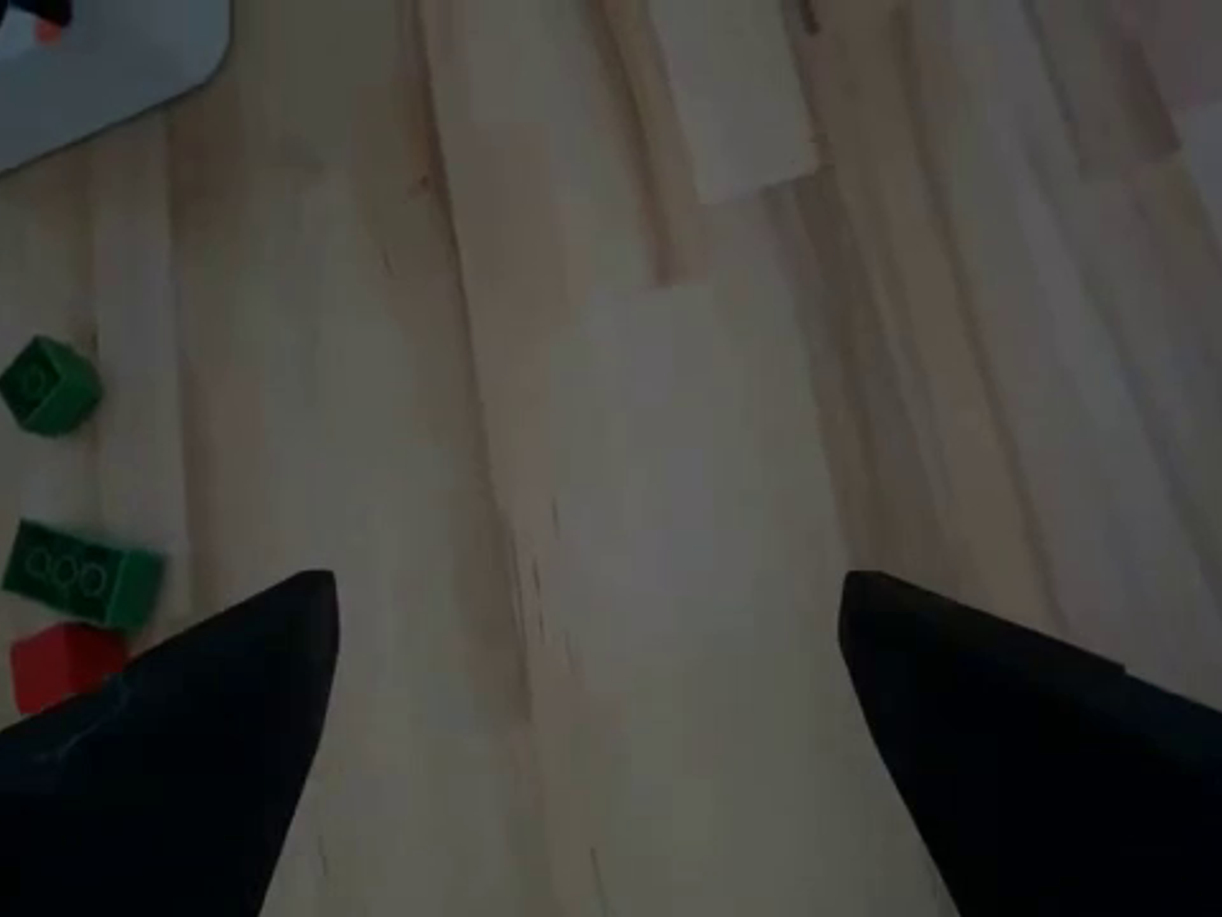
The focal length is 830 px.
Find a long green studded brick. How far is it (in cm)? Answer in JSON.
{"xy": [87, 576], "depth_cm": 33.0}
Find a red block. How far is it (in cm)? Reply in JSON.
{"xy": [70, 658], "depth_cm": 31.9}
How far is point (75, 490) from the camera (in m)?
0.373
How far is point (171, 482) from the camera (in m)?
0.353
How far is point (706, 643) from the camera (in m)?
0.264
